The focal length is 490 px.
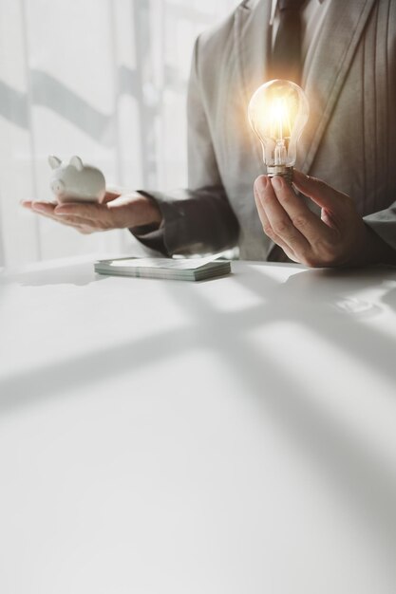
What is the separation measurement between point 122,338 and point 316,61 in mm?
589

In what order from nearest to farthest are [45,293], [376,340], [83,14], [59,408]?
[59,408], [376,340], [45,293], [83,14]

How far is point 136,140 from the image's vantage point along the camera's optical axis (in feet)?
5.17

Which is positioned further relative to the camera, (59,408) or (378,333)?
(378,333)

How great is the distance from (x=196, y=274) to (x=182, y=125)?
4.16ft

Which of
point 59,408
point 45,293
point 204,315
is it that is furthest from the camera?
point 45,293

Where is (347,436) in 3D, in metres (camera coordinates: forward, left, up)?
(0.23, -0.07, -0.06)

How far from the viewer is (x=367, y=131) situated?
75 centimetres

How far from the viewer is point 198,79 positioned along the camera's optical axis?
0.95 metres

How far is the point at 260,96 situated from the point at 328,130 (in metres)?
0.25

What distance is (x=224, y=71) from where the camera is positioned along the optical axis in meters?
0.89

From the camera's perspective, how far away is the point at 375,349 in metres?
0.33

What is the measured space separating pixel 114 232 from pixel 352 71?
3.28 feet

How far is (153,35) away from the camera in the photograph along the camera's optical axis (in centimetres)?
158

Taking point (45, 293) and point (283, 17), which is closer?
point (45, 293)

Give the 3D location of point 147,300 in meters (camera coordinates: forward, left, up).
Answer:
(0.50, 0.05, 0.00)

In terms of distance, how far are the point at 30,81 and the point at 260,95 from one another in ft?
3.00

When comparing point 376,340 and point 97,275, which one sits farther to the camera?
point 97,275

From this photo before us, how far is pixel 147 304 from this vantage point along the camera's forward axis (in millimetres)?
485

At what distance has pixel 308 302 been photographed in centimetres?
47

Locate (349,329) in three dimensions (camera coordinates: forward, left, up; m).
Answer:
(0.38, -0.12, -0.03)

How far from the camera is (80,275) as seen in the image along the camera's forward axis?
660 millimetres

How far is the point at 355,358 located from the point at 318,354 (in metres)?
0.02
